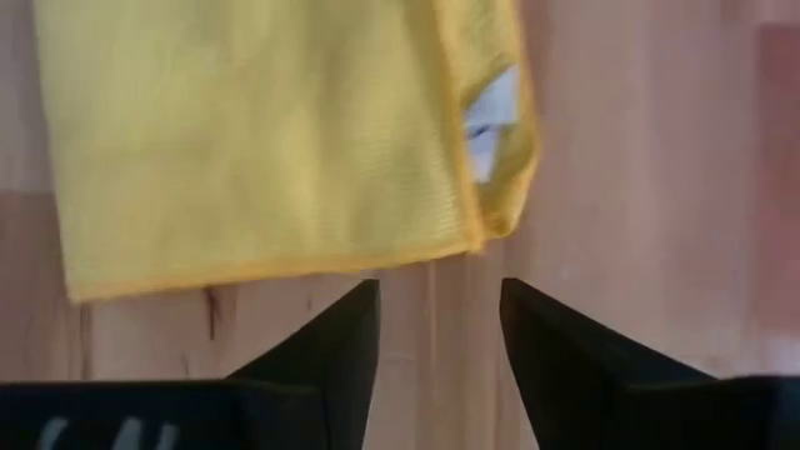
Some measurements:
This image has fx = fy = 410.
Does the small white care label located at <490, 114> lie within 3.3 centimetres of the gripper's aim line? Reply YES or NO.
NO
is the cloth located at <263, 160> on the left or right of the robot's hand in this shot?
left
